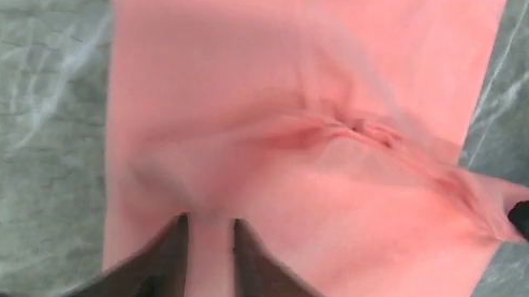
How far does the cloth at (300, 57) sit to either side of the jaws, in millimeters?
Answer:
Right: 39 mm.
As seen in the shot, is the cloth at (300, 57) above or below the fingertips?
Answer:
Above.
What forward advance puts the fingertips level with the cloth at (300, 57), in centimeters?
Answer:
8.4 cm.
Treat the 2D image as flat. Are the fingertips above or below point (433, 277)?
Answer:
Above.
